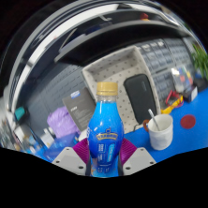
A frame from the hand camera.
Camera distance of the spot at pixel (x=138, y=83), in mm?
About 296 mm.
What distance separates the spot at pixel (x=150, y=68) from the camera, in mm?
That's 353 mm.
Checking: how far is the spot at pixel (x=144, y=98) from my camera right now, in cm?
It's 31.0 cm away.
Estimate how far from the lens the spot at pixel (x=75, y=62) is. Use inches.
It's roughly 16.3 in from the lens.
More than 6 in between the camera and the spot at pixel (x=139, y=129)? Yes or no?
Yes.
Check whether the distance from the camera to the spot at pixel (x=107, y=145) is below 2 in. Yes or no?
No.
